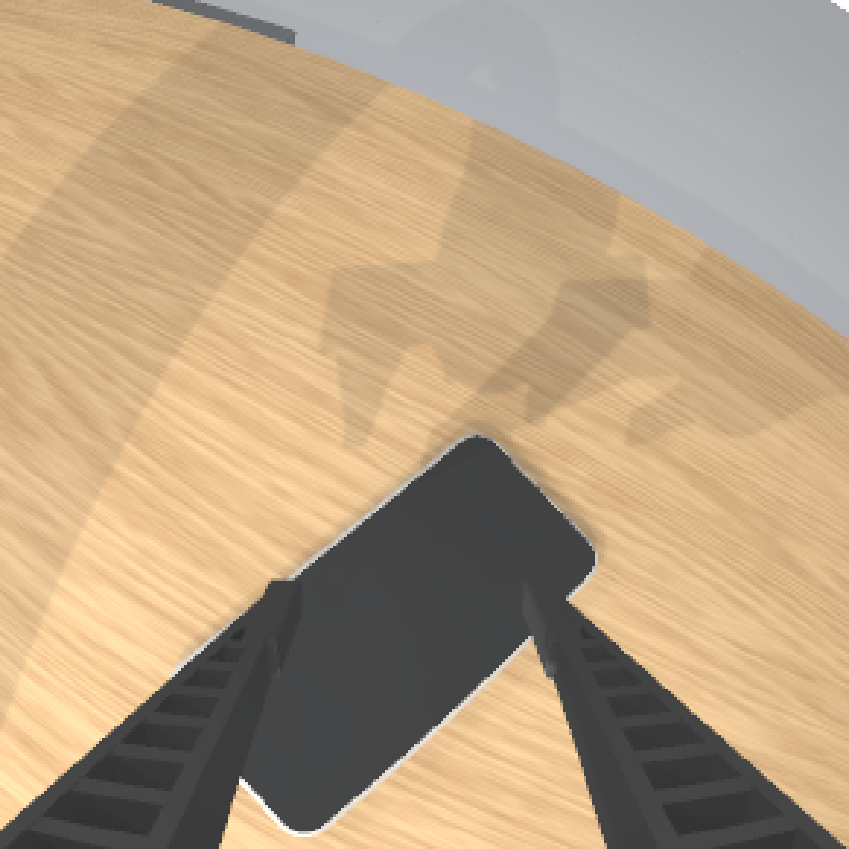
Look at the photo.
1. Give the up/down error between the gripper's forward axis and the phone, measured in the wrist camera view.
[1] 3.4 cm up [2] 3.4 cm down
2
2. Give the up/down error between the gripper's forward axis and the spot at 792,307, measured in the wrist camera view.
[1] 8.4 cm up [2] 8.4 cm down
1
3. Give the up/down error between the gripper's forward axis and the spot at 249,812, measured in the wrist camera view.
[1] 8.9 cm up [2] 8.9 cm down
2
4. Relative to my fingertips, how far to the side is the phone?
0.3 cm left
5. Give the along-axis distance from the fingertip plane to the phone.
[1] 7.1 cm [2] 3.0 cm [3] 4.6 cm
3
